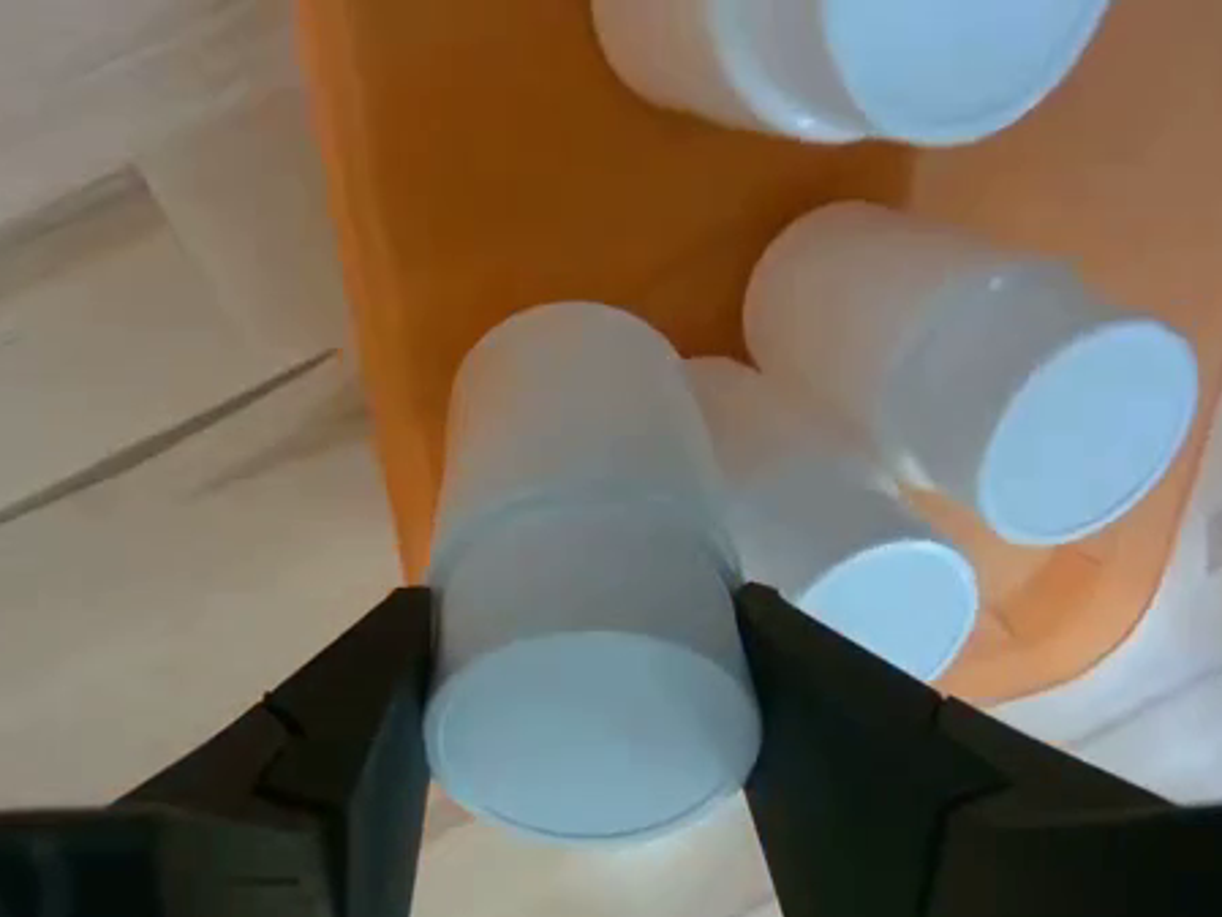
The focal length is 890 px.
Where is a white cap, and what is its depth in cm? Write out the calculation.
Pixel: (591, 711)
Edges: (591, 507), (591, 842)
Size in the image = 842 - 507 = 335 px
Actual size ~ 3.6 cm
Distance from the camera = focal length * actual size / size in the image = 890 * 3.6 / 335 = 9.6 cm
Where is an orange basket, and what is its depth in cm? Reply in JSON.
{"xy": [532, 191], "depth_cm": 16.1}
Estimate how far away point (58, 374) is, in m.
0.156
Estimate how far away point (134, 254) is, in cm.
15.0
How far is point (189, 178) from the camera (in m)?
0.147
